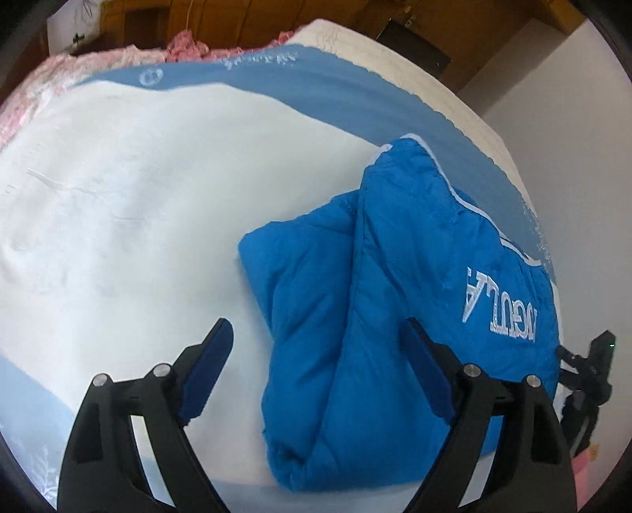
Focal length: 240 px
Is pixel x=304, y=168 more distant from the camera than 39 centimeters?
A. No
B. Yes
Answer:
A. No
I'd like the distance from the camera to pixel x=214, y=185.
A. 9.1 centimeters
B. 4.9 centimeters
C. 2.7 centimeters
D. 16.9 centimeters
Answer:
D. 16.9 centimeters
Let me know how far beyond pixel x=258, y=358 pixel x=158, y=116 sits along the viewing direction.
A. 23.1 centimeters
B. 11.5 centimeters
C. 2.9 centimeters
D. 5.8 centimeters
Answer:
C. 2.9 centimeters
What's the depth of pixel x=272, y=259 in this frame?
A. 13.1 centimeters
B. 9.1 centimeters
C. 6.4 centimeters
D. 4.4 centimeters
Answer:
A. 13.1 centimeters
